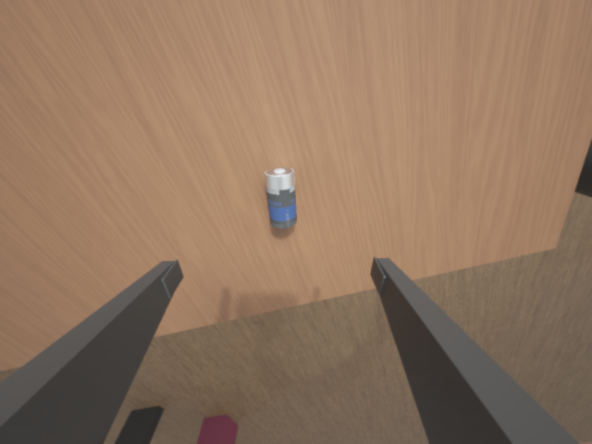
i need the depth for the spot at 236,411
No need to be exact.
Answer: approximately 2224 millimetres
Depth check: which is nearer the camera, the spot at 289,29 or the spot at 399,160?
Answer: the spot at 289,29
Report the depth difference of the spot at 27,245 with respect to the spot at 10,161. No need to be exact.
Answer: approximately 45 millimetres
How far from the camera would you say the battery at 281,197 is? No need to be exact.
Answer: approximately 189 millimetres
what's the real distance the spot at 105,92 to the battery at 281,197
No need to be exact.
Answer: approximately 159 millimetres
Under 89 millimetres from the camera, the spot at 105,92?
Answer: no
